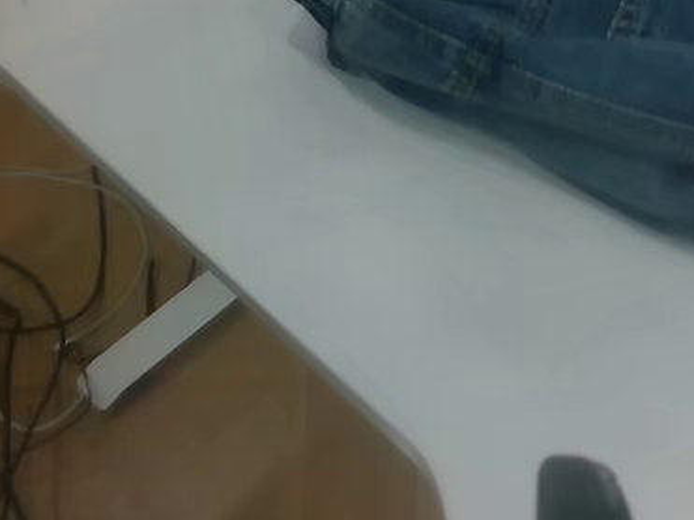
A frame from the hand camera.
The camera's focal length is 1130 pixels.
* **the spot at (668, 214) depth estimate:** 45.6 centimeters
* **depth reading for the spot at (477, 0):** 50.1 centimeters
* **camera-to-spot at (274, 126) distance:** 53.7 centimeters
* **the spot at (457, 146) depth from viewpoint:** 51.6 centimeters
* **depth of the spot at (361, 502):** 136.6 centimeters
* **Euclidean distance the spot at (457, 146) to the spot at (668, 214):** 10.5 centimeters
